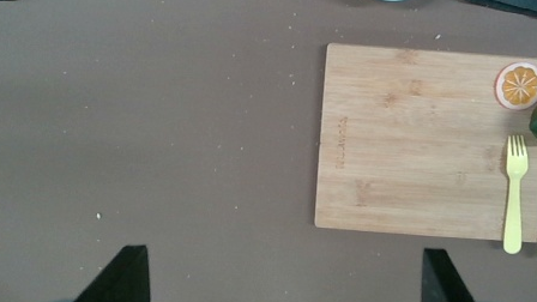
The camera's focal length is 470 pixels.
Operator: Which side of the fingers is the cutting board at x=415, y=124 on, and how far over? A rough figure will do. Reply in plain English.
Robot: I need to move sideways to line up with the cutting board at x=415, y=124, and the move is 13 centimetres right.
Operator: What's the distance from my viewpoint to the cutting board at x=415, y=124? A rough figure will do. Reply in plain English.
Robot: Along the camera's viewing axis, the cutting board at x=415, y=124 is 57 centimetres out.
